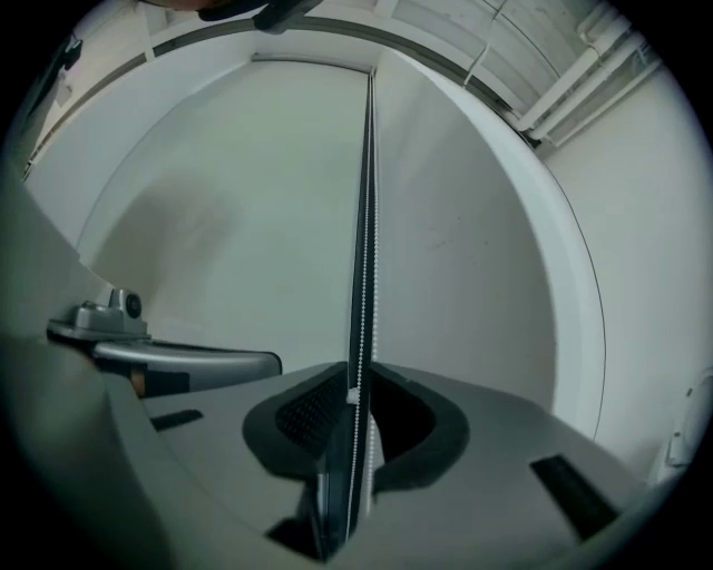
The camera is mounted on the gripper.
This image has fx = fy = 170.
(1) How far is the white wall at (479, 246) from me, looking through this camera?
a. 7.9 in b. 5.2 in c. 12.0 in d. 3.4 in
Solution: d
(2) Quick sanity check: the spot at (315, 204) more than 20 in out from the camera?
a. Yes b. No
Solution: b
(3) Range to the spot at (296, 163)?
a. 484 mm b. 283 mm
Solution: b
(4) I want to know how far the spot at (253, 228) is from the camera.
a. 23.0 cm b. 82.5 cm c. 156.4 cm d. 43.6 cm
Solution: a
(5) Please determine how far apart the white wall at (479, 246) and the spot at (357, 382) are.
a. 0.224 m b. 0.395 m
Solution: a
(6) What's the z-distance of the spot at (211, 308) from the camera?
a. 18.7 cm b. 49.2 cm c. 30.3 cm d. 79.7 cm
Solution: a
